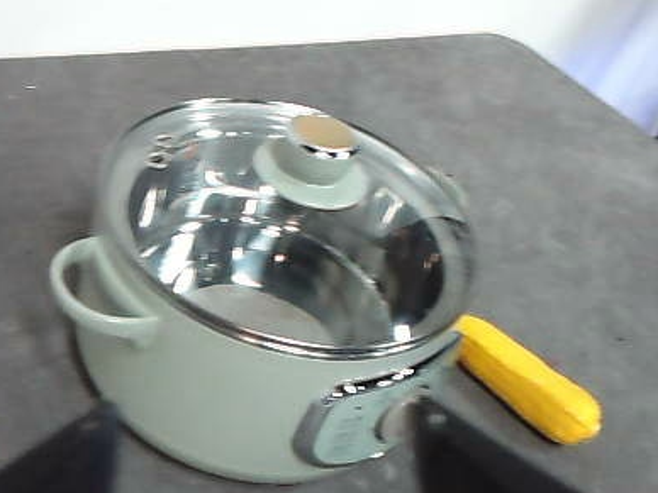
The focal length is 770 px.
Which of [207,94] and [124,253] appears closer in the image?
[124,253]

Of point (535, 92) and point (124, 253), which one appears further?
point (535, 92)

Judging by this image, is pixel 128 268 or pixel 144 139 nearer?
pixel 128 268

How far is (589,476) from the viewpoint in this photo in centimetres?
56.7

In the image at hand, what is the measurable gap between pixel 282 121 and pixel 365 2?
1.795 ft

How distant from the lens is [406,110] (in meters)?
0.924

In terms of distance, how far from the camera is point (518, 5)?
4.070 feet

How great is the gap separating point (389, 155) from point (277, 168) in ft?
0.454

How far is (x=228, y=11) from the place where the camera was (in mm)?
913

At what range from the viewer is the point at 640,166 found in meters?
0.974

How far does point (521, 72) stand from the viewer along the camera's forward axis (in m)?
1.111

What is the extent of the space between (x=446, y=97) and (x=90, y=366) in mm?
647

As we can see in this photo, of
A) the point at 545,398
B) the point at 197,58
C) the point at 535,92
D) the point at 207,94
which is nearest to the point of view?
the point at 545,398

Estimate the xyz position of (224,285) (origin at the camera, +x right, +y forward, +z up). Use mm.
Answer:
(-81, 596, -31)

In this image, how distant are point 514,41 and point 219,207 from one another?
79.0cm

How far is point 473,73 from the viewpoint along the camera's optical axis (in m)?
1.060

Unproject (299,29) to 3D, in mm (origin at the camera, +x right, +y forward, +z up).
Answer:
(-39, 1000, 279)

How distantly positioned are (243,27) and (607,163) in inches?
18.41

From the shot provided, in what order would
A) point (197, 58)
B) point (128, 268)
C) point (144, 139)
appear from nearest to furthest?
point (128, 268) → point (144, 139) → point (197, 58)

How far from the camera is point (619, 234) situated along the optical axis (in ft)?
2.748

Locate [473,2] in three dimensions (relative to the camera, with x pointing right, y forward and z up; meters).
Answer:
(0.212, 1.172, 0.360)

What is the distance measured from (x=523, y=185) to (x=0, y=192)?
540 mm

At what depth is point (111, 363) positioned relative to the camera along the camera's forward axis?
1.433 feet
